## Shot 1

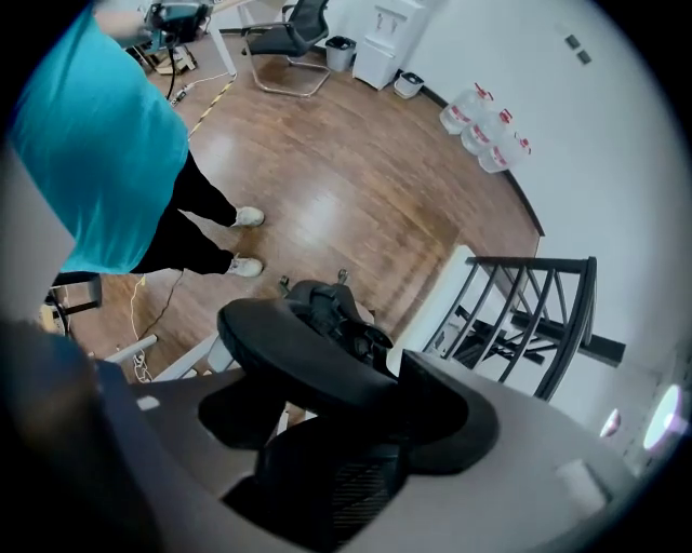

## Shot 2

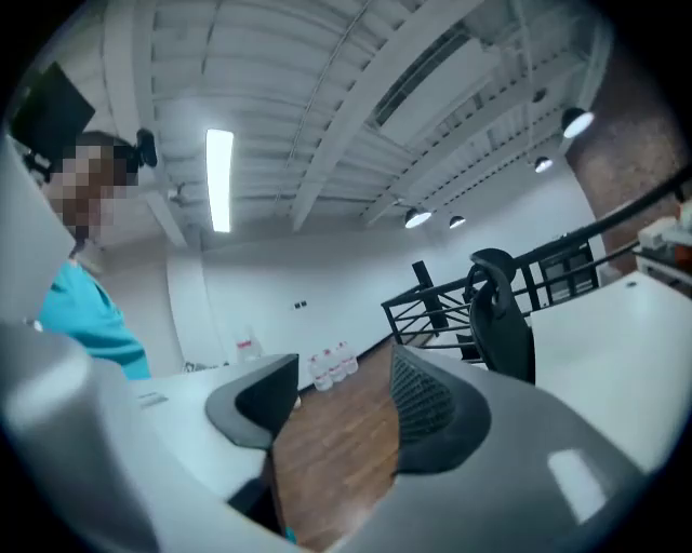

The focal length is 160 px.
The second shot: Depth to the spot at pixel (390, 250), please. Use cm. 411.2
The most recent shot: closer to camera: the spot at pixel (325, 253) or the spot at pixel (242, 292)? spot at pixel (242, 292)
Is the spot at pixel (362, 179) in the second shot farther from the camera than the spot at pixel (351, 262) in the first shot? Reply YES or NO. YES.
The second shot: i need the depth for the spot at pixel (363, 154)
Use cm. 248.4
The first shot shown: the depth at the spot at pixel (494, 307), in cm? 97.0
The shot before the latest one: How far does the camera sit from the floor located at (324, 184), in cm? 99.3
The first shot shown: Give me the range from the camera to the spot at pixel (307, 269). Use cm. 102.8
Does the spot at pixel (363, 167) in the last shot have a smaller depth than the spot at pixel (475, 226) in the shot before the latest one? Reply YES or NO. NO.
